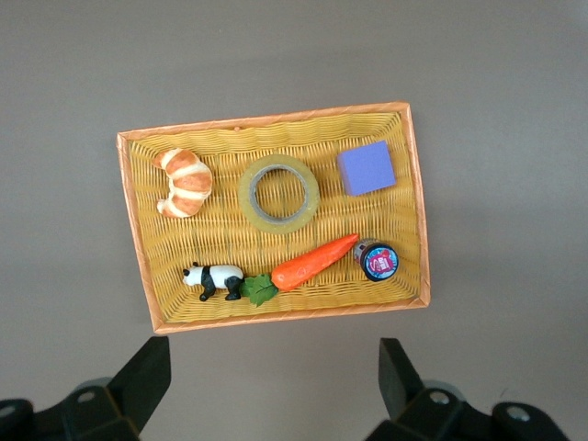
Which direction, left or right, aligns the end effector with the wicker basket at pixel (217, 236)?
left
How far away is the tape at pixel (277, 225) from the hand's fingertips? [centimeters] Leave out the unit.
34.3
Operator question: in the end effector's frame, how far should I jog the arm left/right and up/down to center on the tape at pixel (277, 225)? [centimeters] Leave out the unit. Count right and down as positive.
(-1.8, -3.1)
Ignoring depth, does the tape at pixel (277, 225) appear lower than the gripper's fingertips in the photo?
no
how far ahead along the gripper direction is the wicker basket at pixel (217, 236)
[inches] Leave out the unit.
15.2
